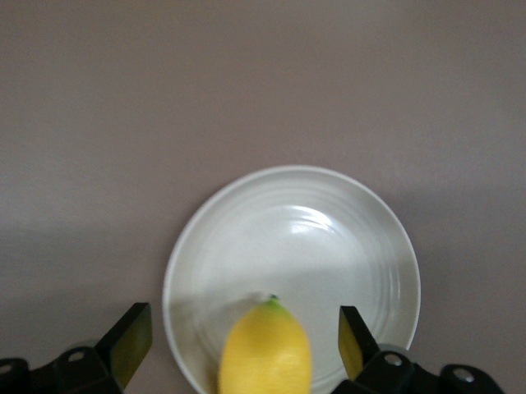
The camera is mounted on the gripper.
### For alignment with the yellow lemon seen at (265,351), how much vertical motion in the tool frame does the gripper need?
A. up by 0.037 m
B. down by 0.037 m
B

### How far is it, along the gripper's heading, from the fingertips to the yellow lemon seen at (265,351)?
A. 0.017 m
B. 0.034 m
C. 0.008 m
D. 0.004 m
B

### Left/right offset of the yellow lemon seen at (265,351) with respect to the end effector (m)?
right by 0.010 m

